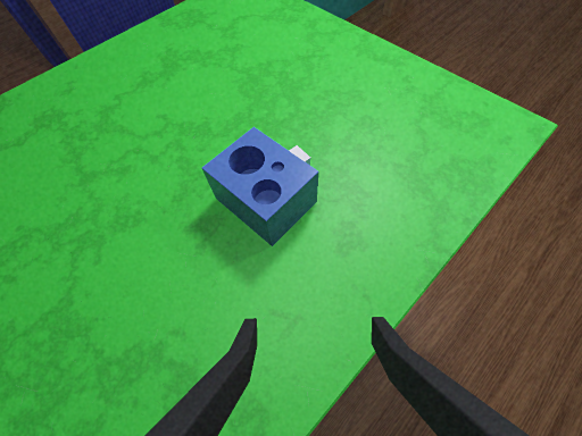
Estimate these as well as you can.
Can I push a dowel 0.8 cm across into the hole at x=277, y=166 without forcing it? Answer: Yep.
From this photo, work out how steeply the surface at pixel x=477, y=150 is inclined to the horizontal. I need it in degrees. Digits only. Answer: 0
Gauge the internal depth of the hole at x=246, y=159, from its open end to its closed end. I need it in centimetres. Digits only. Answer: 4.1
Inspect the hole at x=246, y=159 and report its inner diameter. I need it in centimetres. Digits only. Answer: 3.8
